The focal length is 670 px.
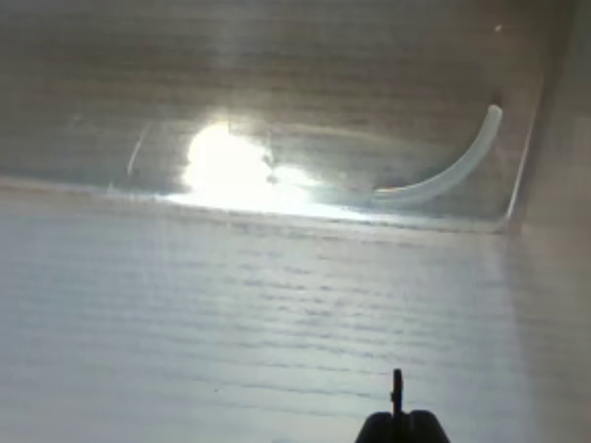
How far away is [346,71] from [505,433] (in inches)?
4.74

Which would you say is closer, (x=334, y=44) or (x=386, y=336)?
(x=334, y=44)

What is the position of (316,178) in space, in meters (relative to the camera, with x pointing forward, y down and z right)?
(0.168, -0.011, 0.006)

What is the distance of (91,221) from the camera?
184mm

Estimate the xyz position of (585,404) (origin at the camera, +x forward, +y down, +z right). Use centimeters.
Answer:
(18.8, 5.5, 8.6)

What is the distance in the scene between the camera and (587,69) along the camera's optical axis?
0.14m

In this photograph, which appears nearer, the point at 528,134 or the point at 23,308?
the point at 528,134

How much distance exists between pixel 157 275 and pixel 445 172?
0.272ft

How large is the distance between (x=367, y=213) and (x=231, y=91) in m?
0.04

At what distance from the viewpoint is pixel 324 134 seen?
16.3 cm

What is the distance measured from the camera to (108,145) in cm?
17.3

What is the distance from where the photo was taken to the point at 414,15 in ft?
0.48

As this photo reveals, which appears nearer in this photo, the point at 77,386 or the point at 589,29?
the point at 589,29

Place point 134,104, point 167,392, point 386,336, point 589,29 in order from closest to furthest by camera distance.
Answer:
point 589,29
point 134,104
point 386,336
point 167,392

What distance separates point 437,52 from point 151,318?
10.8 centimetres

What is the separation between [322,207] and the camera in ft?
0.56

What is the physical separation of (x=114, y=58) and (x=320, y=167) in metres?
0.05

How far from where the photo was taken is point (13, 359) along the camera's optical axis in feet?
0.69

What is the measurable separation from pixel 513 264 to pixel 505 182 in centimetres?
2.4

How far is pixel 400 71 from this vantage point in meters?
0.15

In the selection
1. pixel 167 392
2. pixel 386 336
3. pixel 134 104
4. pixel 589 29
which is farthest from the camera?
pixel 167 392

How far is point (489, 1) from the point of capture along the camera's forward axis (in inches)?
5.60

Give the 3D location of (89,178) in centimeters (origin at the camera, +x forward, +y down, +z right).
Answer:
(17.8, -1.1, -5.1)
